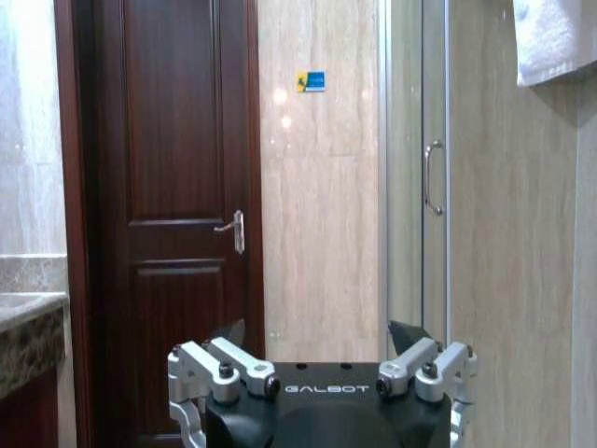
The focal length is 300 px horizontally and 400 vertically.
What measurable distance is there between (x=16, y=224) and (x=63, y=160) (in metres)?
0.300

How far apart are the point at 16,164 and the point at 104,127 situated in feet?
1.169

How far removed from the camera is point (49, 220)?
51.40 inches

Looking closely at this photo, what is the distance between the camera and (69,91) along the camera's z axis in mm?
1270

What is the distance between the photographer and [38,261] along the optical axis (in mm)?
1291

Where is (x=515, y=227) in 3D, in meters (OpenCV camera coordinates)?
(0.976, -0.001, 1.400)

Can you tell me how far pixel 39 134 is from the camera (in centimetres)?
129.9

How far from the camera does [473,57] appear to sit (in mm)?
1366

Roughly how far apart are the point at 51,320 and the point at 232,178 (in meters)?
0.852

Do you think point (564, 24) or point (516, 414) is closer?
point (564, 24)

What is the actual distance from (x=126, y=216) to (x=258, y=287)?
67.7 cm

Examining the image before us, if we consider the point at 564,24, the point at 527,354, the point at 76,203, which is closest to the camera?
the point at 564,24

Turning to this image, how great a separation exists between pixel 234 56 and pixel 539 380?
5.936 feet

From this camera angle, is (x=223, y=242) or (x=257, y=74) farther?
(x=223, y=242)

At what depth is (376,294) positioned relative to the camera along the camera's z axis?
4.491ft

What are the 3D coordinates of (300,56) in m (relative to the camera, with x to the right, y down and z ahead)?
(-0.008, -0.558, 1.327)

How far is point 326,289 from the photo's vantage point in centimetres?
136.0

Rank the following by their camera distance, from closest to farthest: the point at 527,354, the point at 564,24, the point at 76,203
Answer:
the point at 564,24
the point at 76,203
the point at 527,354

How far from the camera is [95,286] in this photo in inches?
53.85

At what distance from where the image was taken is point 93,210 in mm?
1360

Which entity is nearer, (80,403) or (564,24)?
(564,24)

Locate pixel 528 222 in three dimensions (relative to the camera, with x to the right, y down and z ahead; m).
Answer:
(1.038, -0.017, 1.402)

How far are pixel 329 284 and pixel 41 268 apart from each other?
4.053 feet
